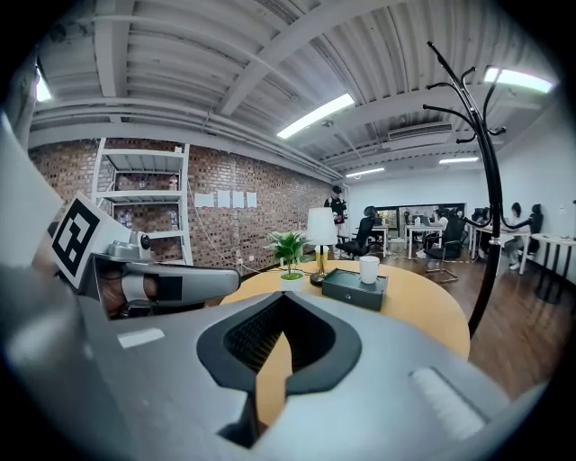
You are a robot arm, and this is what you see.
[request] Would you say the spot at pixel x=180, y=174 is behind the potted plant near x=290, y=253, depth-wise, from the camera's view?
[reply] Yes.
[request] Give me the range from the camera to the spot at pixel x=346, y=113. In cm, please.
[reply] 185 centimeters.
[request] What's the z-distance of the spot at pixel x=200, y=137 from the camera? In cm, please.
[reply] 181 centimeters.
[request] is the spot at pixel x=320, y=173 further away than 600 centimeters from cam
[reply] No.
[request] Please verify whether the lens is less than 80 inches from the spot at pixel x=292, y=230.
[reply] No.
